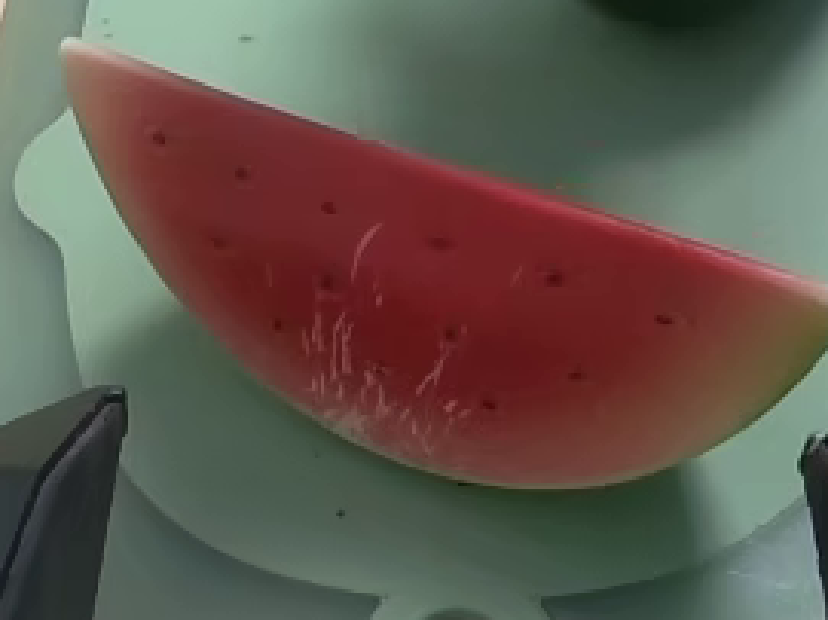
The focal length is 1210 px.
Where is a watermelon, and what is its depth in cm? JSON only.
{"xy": [493, 331], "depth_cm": 15.9}
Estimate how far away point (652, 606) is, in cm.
18.5
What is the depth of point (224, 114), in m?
0.160
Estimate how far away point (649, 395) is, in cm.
15.6
